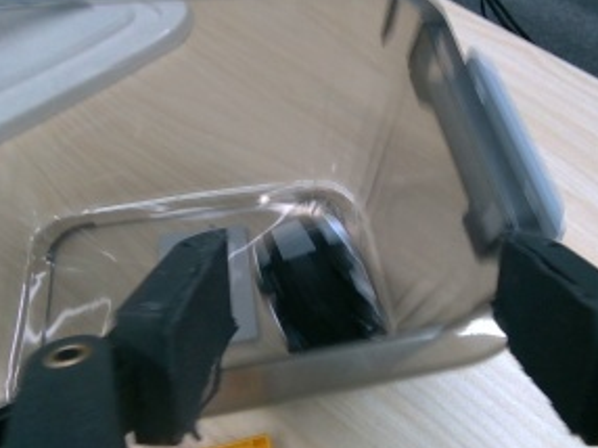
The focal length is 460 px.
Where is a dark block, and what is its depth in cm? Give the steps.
Position in the image: (316, 283)
Edges: (269, 305), (360, 263)
Size in pixels = sqrt((360 - 269)**2 + (305 - 263)**2) = 100 px
Physical size ~ 5.7 cm
Distance = focal length * physical size / size in pixels = 460 * 5.7 / 100 = 26.2 cm
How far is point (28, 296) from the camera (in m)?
0.25
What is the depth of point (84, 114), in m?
0.26
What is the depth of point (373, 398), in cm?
23.2
